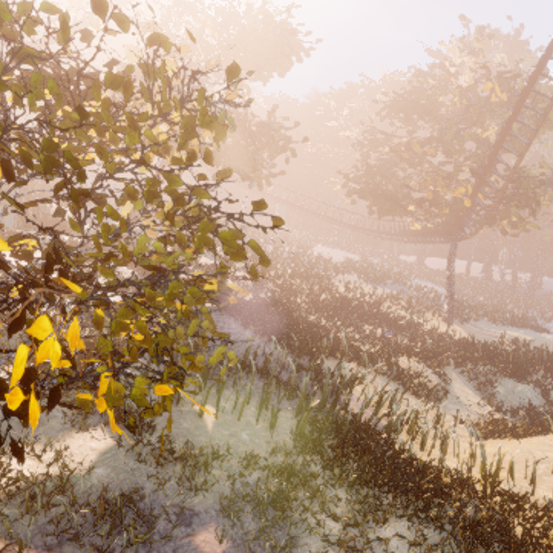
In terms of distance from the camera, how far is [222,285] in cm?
487

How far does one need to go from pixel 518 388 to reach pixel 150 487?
20.2 m

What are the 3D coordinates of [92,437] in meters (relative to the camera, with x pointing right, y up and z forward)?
(-3.33, -2.82, 8.96)

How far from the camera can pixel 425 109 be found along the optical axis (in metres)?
34.4

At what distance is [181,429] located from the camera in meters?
10.4

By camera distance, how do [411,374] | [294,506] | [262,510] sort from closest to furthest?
[262,510]
[294,506]
[411,374]

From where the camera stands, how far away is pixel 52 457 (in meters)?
8.27

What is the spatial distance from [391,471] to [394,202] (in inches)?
1108

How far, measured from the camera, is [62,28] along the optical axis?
236cm

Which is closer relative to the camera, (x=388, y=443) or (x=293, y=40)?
(x=388, y=443)

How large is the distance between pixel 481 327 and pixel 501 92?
18.5 m

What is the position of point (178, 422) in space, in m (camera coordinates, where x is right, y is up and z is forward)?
(-2.11, -2.98, 10.64)

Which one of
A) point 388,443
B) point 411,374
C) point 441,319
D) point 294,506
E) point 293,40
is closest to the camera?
point 294,506

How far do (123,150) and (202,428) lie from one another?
24.1 feet

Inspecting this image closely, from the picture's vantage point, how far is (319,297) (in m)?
29.6

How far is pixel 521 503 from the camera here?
12.2m

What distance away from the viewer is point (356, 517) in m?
9.17

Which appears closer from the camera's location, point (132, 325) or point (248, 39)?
point (132, 325)

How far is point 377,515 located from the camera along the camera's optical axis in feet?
30.0

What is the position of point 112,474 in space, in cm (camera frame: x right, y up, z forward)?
(-275, -320, 837)

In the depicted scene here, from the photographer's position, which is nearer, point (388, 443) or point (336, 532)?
point (336, 532)

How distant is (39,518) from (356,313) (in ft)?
84.8

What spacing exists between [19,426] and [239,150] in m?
18.1
